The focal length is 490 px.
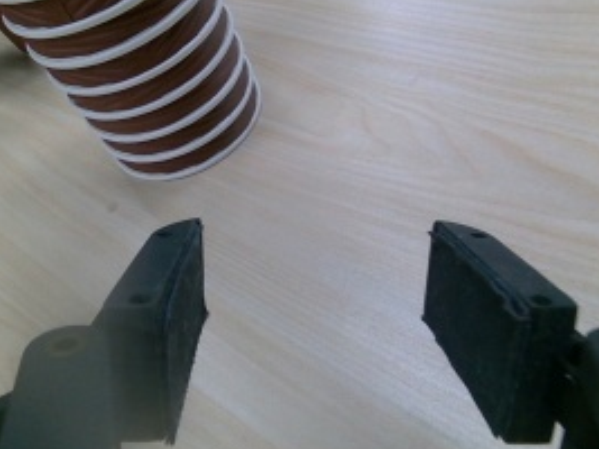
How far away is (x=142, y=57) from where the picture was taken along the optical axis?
189 millimetres

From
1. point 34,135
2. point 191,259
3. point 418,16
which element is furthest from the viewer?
point 34,135

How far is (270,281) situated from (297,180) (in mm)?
52

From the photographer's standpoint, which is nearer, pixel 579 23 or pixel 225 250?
pixel 225 250

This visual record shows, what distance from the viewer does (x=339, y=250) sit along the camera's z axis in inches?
7.76

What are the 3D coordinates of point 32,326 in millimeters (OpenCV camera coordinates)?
(-120, 46, 212)

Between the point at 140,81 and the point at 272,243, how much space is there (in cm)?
8.5

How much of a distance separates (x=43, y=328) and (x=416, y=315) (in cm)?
15.9

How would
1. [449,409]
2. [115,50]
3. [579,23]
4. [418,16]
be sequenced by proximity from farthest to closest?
1. [418,16]
2. [579,23]
3. [115,50]
4. [449,409]

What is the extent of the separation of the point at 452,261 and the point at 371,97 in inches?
6.49

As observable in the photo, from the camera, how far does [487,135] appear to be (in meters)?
0.212

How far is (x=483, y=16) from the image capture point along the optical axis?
0.255m

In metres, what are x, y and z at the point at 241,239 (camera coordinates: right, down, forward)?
(-0.026, 0.006, 0.212)

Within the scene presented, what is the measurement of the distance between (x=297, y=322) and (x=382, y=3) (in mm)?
196

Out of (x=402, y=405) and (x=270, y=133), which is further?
(x=270, y=133)

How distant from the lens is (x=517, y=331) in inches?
2.84

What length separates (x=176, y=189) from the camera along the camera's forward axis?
0.783ft

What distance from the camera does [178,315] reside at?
0.081 meters

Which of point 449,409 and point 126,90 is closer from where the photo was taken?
point 449,409

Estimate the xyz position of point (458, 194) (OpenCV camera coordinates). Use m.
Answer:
(0.063, -0.012, 0.199)

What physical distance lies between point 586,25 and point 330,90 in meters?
0.122

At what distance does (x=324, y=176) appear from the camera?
221 mm

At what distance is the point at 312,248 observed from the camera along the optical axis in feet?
0.660
